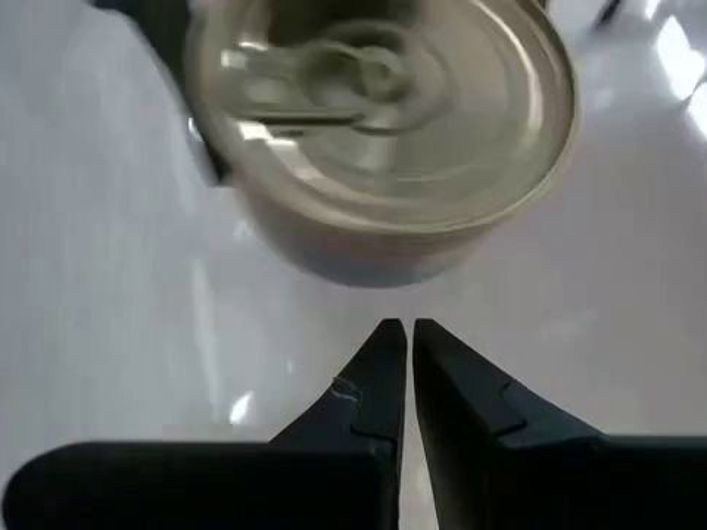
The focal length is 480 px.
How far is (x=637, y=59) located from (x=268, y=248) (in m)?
0.325

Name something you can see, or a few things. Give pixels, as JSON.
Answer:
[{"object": "tin", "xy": [382, 109]}]

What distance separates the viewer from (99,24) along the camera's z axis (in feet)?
1.091

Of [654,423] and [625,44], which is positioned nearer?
[654,423]

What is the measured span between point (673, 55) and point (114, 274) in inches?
17.45

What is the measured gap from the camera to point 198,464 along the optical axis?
0.035 meters

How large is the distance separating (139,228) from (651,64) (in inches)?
15.67

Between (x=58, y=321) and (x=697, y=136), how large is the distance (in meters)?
0.449

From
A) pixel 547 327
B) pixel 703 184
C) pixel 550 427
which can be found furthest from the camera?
pixel 703 184

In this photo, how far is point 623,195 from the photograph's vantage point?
0.327 m

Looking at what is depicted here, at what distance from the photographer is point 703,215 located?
1.076 ft

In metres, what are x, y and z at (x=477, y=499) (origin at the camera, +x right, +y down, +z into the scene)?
(0.017, 0.033, 0.066)

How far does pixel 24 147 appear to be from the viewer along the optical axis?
0.980 ft

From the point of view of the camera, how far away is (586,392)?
28.1cm

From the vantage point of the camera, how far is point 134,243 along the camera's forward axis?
28.5 cm

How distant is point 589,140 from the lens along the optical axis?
0.340 meters

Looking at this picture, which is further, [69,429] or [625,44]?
[625,44]

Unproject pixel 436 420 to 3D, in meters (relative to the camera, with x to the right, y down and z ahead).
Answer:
(0.015, 0.028, 0.086)
